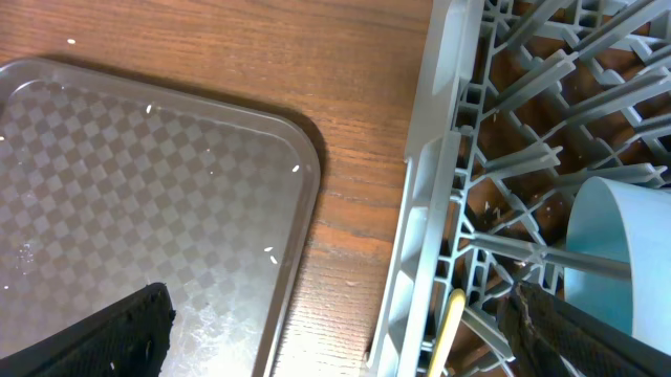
- the large grey plastic dishwasher rack at 438,103 or the light blue cup at 613,240 closer to end-of-arm tool: the large grey plastic dishwasher rack
